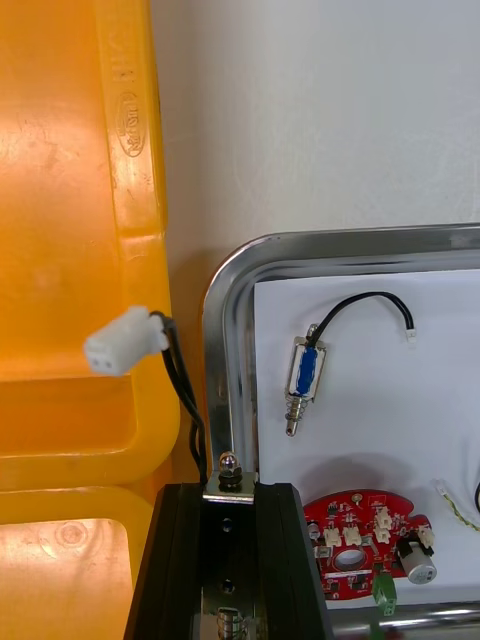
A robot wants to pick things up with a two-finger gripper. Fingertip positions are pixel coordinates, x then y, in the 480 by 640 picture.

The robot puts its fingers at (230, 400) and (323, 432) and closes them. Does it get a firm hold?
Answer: No

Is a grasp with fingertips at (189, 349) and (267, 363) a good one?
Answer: No

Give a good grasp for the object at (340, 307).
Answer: [[266, 350], [337, 373]]

